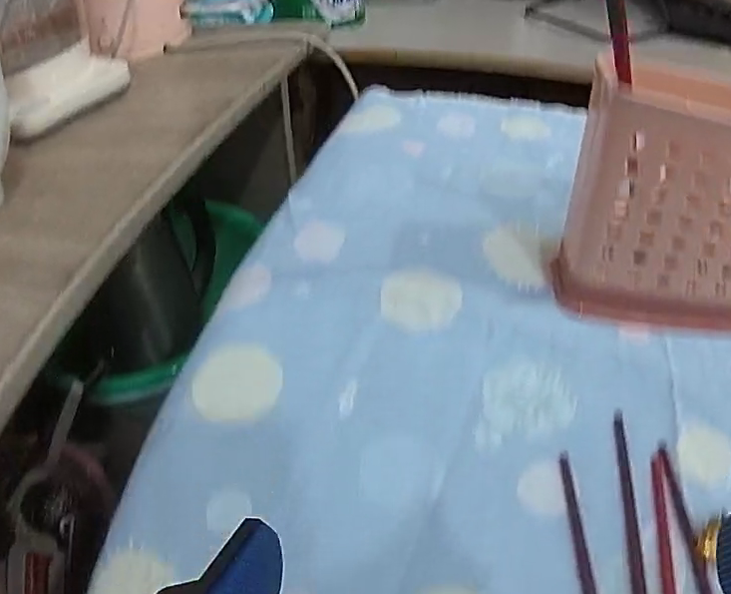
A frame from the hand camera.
The depth at pixel 675,546 is 0.243 m.
Looking through the camera, pixel 114,434 is about 0.614 m away.
Of pixel 349,263 and pixel 148,531, nearest the camera position is pixel 148,531.
Relative to the camera, pixel 353,470 sits at a depth of 0.290 m.
The distance between the lens and pixel 506,329 is 0.351 m.
From the viewpoint of this photo, pixel 309,346 is 0.351 m away.
From pixel 506,329 to pixel 309,346 it is 0.114 m.
